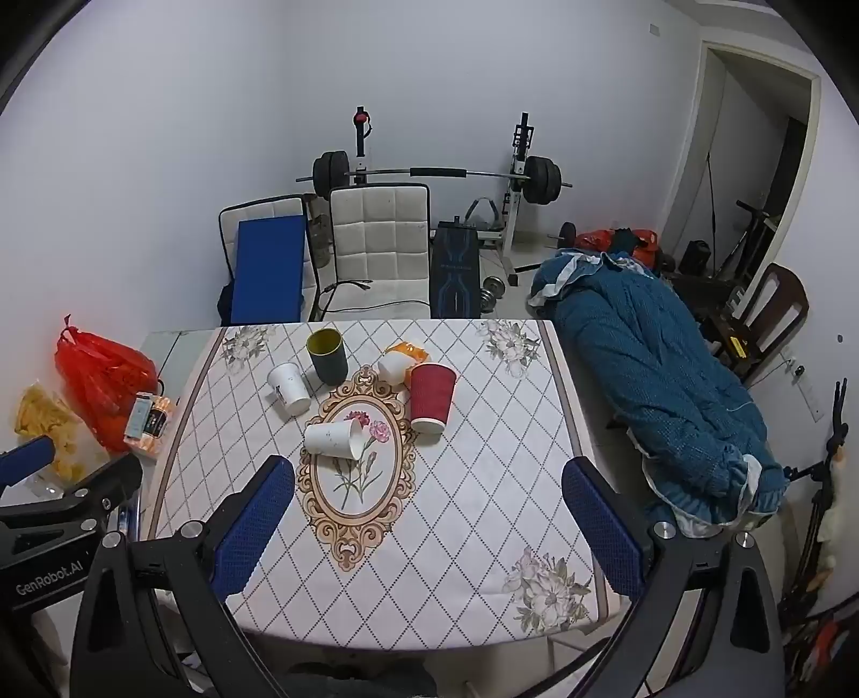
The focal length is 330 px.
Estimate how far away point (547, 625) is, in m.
0.369
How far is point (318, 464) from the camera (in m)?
0.548
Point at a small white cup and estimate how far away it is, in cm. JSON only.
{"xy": [395, 362], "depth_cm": 62.6}
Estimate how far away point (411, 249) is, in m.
1.296
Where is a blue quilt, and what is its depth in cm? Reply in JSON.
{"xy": [699, 425], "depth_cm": 89.3}
